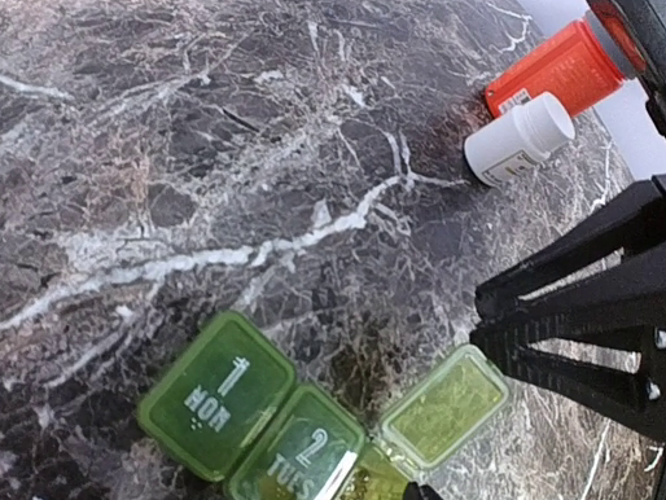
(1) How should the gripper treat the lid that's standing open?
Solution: push it gently, without forcing the hinge
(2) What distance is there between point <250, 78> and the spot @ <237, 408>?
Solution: About 13.6 centimeters.
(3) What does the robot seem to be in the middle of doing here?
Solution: opening or filling a pill organizer
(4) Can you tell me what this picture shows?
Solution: A black gripper reaches toward a green day-labelled pill organizer with an open lid on a dark marbled surface, with a white bottle and a red-orange container nearby.
